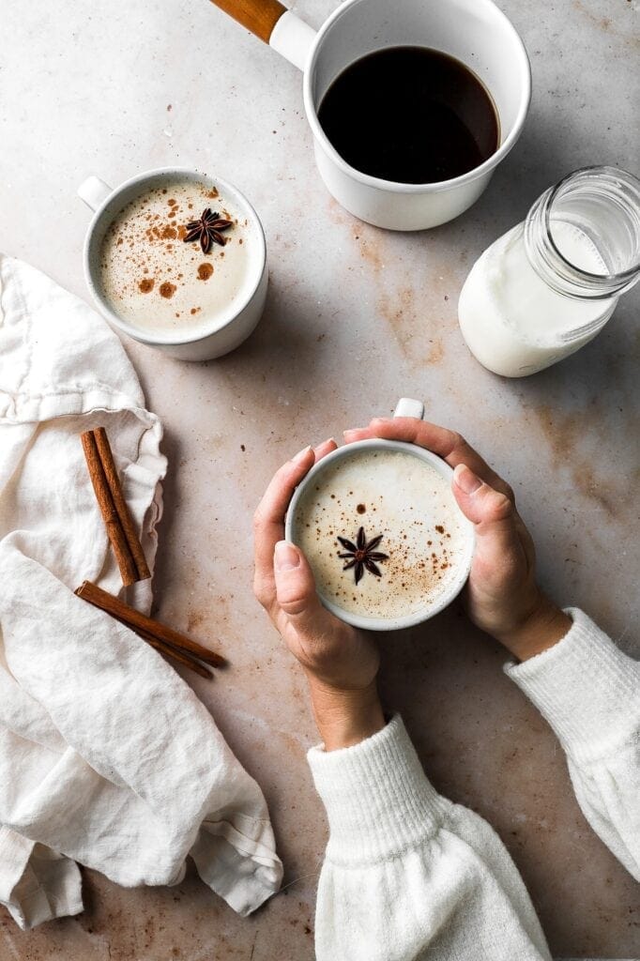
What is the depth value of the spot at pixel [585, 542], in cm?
approximately 60 centimetres
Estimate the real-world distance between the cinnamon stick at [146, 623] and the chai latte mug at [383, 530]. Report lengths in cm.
approximately 15 centimetres
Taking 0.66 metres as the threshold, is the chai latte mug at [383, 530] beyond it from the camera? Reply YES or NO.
NO
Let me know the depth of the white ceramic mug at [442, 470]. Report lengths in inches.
approximately 20 inches
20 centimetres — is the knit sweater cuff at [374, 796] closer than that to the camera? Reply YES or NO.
NO
